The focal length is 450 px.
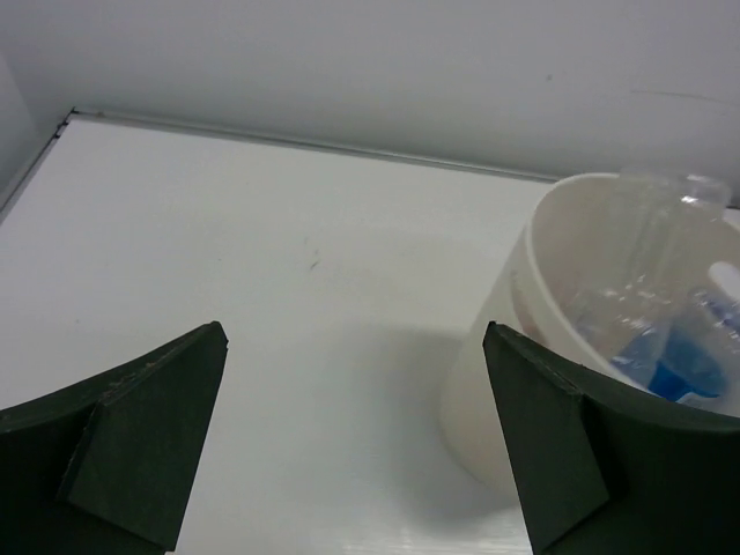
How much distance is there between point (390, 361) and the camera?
1.553 feet

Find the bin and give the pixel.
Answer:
(491, 405)

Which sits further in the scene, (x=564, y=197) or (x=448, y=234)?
(x=448, y=234)

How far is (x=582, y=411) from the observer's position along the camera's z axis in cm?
8.3

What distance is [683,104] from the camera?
0.682 m

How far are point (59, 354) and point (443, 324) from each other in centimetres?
38.5

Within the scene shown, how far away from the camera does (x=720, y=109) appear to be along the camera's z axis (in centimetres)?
68.7

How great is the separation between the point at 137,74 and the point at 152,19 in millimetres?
90

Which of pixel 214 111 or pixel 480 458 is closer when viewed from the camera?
pixel 480 458

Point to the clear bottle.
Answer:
(648, 260)

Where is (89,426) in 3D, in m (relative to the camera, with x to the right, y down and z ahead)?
(-0.050, 0.026, 0.079)

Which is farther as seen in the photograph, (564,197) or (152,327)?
(152,327)

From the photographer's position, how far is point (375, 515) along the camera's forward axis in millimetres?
382

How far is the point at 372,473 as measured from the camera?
40.3 cm

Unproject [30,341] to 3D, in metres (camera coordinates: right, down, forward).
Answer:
(-0.326, 0.060, 0.425)

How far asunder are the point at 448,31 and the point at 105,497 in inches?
25.73

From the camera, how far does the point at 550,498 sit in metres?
0.098

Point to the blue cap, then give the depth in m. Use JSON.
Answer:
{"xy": [685, 372], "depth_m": 0.308}

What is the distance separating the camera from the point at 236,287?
0.498 metres

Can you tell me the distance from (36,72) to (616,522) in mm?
844
